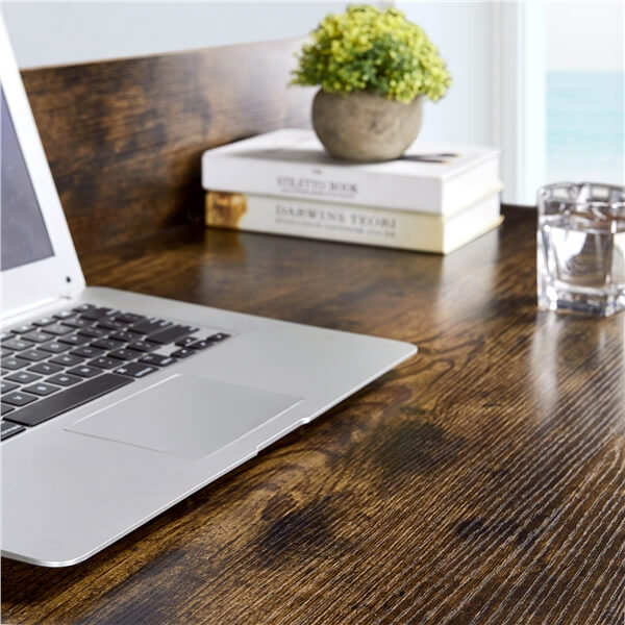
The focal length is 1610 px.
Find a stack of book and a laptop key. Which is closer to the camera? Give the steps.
Stack of book: at (354, 192), depth ~ 131.2 cm
Laptop key: at (171, 334), depth ~ 106.2 cm
Comparison: 106.2 < 131.2
Closer: laptop key
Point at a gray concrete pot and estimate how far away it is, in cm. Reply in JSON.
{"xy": [365, 125], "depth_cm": 131.6}
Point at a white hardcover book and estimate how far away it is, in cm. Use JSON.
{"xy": [352, 179], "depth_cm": 131.0}
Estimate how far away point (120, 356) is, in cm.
102.3
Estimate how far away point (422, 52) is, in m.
1.319
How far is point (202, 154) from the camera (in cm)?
140.2
